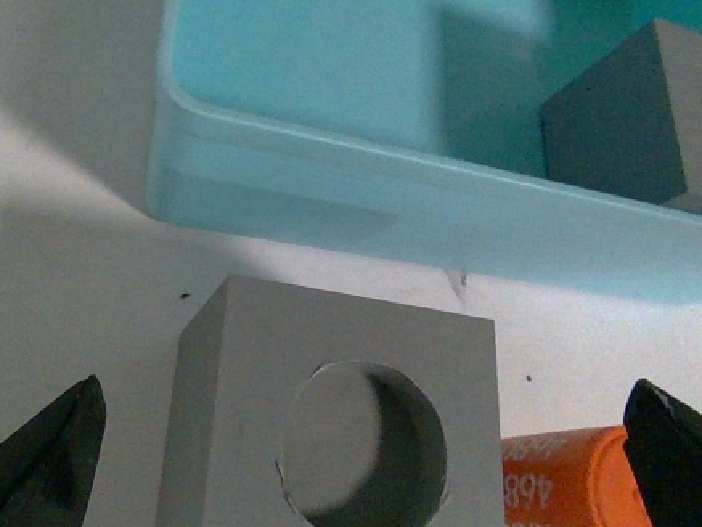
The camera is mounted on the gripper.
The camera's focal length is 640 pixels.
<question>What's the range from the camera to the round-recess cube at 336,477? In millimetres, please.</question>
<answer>182</answer>
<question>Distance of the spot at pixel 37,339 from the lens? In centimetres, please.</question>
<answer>22.4</answer>
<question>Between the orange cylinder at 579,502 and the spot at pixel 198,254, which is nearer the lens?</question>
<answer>orange cylinder at 579,502</answer>
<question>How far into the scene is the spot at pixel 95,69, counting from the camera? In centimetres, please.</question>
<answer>26.7</answer>
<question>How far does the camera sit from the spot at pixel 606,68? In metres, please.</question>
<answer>0.322</answer>
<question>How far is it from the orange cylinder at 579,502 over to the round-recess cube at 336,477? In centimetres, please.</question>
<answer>8.1</answer>
